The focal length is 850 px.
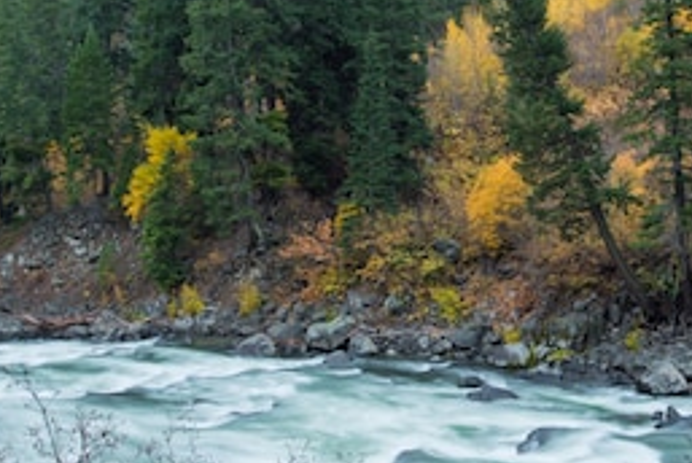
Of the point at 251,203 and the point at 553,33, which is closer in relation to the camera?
the point at 553,33

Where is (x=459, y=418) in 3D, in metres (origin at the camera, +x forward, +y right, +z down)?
(18.19, 2.43, 3.87)

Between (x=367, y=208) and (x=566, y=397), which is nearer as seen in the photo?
(x=566, y=397)

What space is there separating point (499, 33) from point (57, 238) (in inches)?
1093

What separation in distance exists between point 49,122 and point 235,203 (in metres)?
15.7

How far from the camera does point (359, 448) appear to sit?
16.2m

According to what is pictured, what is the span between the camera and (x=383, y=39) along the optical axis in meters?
31.8

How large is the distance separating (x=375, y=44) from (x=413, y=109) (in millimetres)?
3007

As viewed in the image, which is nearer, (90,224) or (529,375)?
(529,375)

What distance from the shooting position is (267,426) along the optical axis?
18.2 m

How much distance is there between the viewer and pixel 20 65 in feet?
150

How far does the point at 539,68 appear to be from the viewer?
20.6 metres

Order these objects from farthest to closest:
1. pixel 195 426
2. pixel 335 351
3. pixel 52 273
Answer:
pixel 52 273
pixel 335 351
pixel 195 426

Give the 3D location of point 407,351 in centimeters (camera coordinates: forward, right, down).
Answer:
(2560, 191, 347)

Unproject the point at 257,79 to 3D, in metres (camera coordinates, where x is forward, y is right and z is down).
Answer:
(32.87, -3.30, -5.86)

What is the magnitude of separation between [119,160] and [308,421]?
24527 millimetres

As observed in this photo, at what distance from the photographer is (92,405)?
2045 centimetres

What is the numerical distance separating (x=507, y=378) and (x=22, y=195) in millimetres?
31001

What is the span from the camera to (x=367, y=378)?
22.7 meters

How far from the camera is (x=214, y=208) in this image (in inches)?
1319

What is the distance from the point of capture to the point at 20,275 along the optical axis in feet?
136

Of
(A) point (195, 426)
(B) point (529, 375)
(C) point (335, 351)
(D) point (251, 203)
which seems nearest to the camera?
(A) point (195, 426)

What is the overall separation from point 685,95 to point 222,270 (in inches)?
809
